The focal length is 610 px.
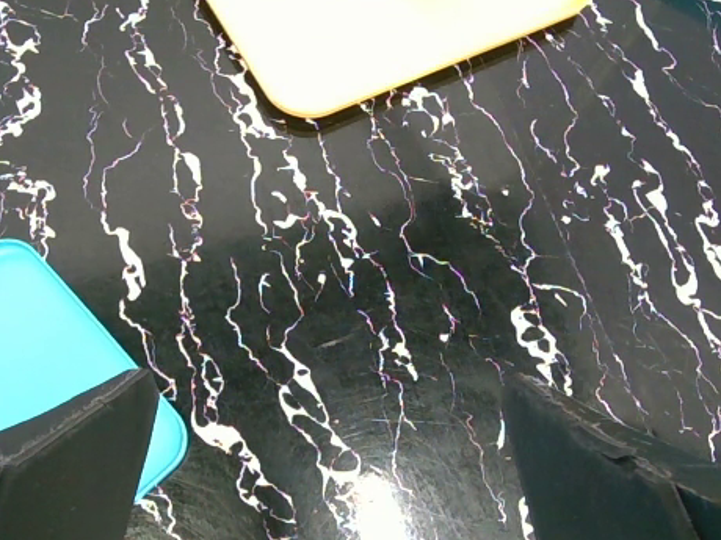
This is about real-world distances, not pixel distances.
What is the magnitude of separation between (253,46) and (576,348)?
325 mm

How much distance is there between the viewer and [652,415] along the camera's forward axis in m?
0.406

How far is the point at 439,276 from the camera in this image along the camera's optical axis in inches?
16.67

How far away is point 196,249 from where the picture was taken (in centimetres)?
40.4

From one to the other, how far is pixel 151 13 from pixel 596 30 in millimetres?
368

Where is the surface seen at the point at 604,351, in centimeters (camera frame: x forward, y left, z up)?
(42.0, -16.6, -5.6)

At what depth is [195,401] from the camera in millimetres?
364

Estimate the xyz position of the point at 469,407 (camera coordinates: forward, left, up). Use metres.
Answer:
(0.389, -0.070, -0.089)

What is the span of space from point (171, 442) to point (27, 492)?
280 millimetres

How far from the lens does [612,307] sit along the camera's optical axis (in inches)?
17.10

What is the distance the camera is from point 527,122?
48.9 centimetres

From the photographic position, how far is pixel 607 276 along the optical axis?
0.444 meters

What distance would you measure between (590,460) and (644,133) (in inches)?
18.32

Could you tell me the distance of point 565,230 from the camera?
0.454m

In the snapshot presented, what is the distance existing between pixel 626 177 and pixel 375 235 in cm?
20.7

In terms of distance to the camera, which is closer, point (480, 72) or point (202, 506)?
point (202, 506)

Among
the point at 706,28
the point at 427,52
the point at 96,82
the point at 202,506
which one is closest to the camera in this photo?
the point at 202,506

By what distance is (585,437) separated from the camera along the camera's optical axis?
0.340ft

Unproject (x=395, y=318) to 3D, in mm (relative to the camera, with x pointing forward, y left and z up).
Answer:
(406, -23, -33)

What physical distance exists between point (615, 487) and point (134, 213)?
376 mm

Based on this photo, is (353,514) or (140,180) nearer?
(353,514)

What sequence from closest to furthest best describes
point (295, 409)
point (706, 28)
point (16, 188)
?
point (295, 409) → point (16, 188) → point (706, 28)

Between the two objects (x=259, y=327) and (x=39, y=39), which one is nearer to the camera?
(x=259, y=327)
